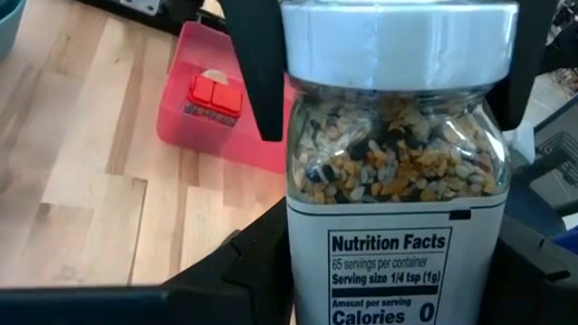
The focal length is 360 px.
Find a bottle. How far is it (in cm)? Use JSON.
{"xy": [400, 51], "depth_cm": 5.4}
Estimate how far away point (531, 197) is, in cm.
169.7
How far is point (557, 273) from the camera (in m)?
0.061
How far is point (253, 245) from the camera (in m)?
0.073
